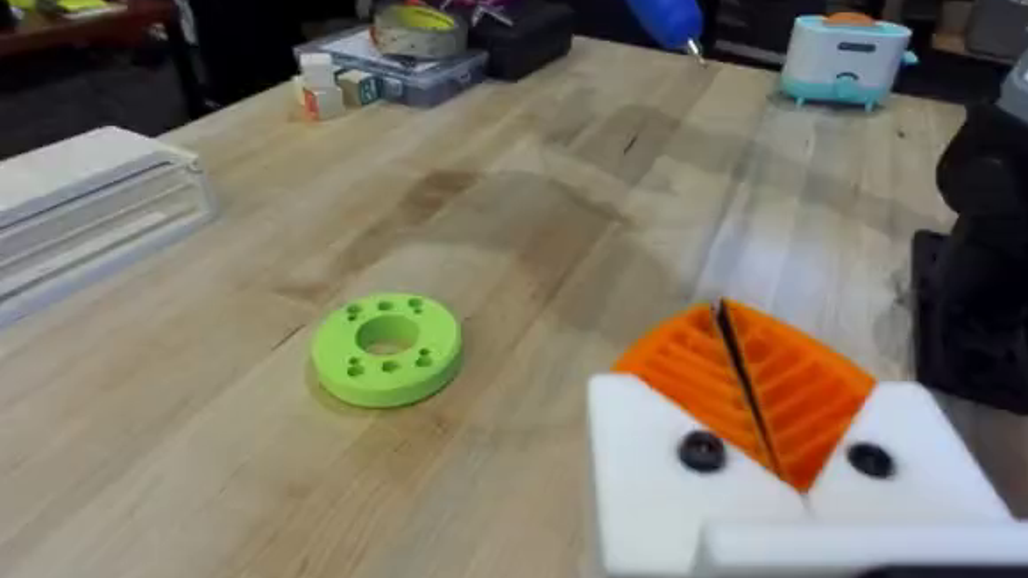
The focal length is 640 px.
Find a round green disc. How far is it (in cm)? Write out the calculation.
Pixel: (387, 341)
Edges: (312, 351), (459, 351)
Size in the image = 459 - 312 = 147 px
Actual size ~ 8.5 cm
Distance from the camera = focal length * actual size / size in the image = 640 * 8.5 / 147 = 37.0 cm
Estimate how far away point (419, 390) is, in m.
0.369
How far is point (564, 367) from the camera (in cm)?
40.6
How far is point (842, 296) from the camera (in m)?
0.485
